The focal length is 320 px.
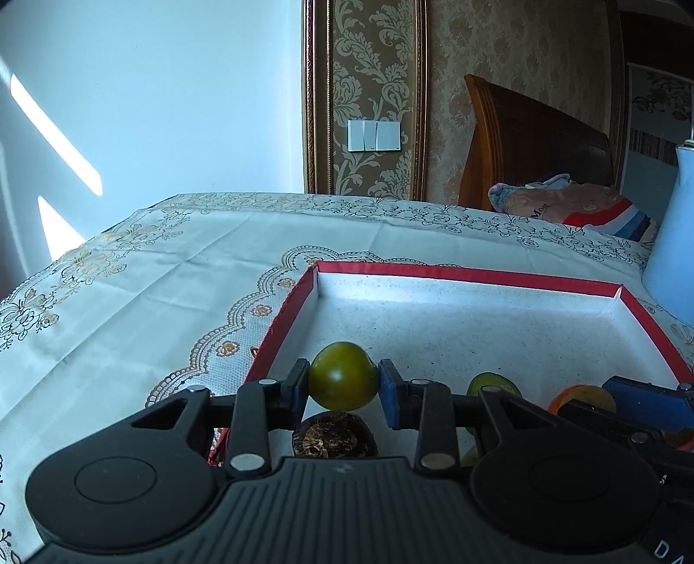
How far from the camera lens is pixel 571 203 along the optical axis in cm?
99.3

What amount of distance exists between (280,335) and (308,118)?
70.4 centimetres

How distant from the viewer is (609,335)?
8.98 inches

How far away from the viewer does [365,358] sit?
5.59 inches

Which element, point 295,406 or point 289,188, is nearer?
point 295,406

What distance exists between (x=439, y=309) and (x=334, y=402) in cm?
16.2

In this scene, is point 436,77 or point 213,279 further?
point 436,77

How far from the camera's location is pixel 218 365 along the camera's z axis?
0.216 m

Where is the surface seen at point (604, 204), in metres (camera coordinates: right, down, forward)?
(1.216, -0.389, 1.111)

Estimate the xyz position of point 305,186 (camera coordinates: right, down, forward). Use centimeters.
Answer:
(-10.2, -27.0, 82.8)

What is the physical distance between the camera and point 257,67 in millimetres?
659

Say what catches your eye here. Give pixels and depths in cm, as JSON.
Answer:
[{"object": "round green fruit", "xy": [342, 375], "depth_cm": 13.5}, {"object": "red-rimmed tray", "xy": [469, 276], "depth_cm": 26.5}, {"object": "desk", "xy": [174, 277], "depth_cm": 32.3}, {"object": "dark brown fruit", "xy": [334, 440], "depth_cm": 14.0}]

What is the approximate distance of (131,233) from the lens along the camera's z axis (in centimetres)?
45.7

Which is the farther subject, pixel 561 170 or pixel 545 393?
pixel 561 170

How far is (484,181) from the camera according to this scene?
1.050 meters

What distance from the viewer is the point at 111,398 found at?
0.177 meters

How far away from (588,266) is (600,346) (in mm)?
201

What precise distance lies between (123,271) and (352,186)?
27.24 inches
